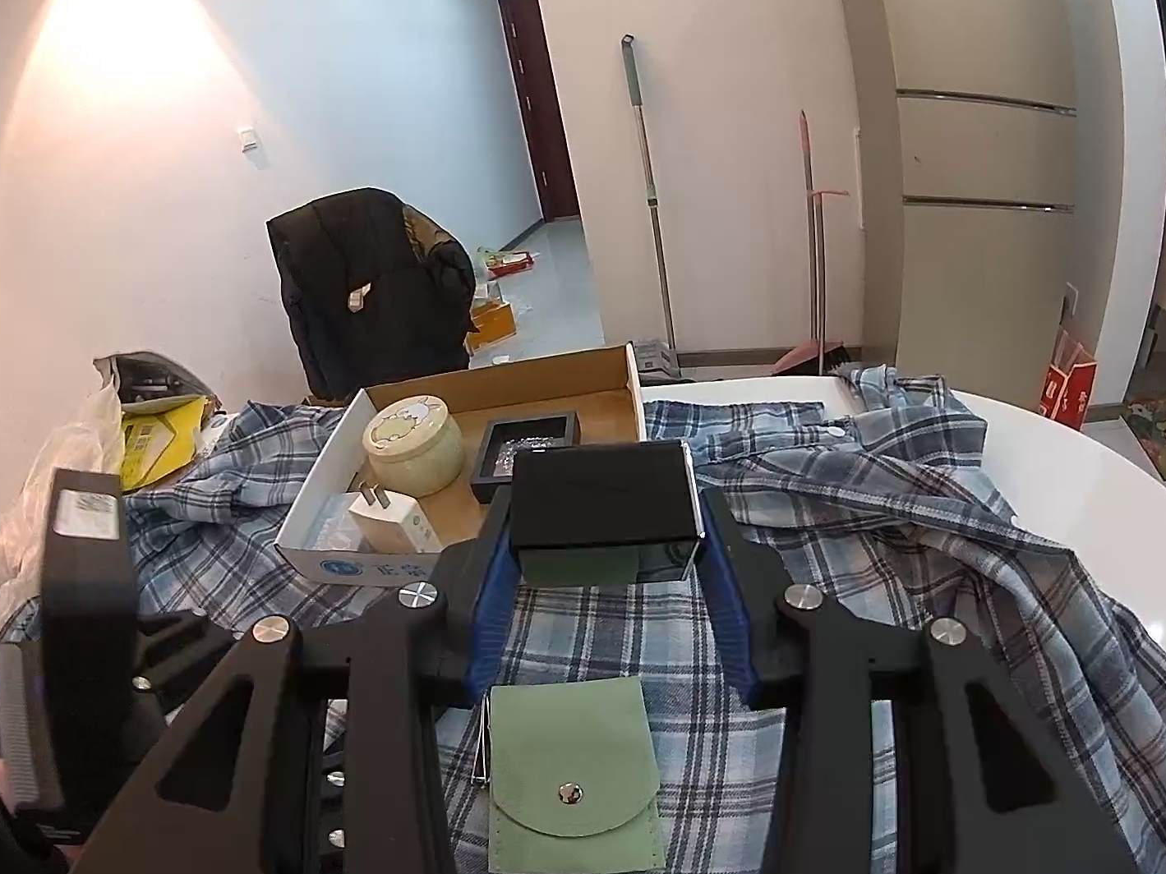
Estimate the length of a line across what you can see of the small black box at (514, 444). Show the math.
True span ≈ 8.0 cm
Endpoints: (472, 473), (564, 412)
Span in pixels = √((564 - 472)² + (473 - 412)²) = 110 px
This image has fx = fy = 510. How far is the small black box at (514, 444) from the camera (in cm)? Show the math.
Depth = focal length × true span / span in pixels = 510 × 8.0 / 110 = 37.1 cm
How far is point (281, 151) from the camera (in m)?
1.729
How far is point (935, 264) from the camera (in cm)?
100.4
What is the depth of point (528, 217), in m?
4.203
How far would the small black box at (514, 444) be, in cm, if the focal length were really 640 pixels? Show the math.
Depth = focal length × true span / span in pixels = 640 × 8.0 / 110 = 46.5 cm
